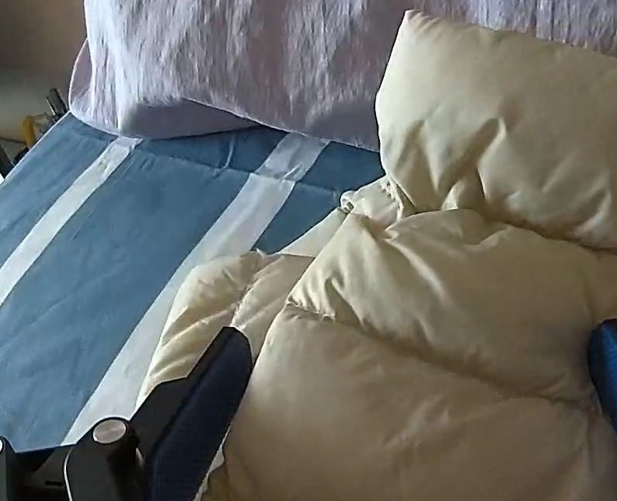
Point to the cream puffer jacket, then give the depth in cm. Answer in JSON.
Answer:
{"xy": [500, 317], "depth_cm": 9.9}

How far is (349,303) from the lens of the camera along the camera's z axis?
0.112m

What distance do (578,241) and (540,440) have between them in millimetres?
56

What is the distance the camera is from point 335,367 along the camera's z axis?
103 millimetres

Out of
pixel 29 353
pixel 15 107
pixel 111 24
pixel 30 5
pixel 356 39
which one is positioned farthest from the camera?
pixel 15 107

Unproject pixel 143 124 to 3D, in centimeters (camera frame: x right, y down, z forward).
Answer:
(-9.9, -6.9, 26.0)

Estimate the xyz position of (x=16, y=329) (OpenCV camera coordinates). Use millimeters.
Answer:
(-161, 46, 222)

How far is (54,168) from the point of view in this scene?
31.1 cm

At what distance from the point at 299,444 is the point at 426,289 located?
4.5cm

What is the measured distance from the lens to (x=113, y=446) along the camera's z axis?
0.075 meters

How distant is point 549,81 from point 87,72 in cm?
32.0

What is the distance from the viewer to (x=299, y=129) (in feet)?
0.709

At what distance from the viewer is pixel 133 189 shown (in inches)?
10.45

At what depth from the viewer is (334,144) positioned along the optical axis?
243 millimetres

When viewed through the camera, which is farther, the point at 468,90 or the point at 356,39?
the point at 356,39

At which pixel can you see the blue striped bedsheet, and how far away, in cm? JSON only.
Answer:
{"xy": [33, 255], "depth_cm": 25.6}

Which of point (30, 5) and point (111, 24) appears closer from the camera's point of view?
point (111, 24)

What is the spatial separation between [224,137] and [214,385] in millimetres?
197

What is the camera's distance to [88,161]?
30.1 cm
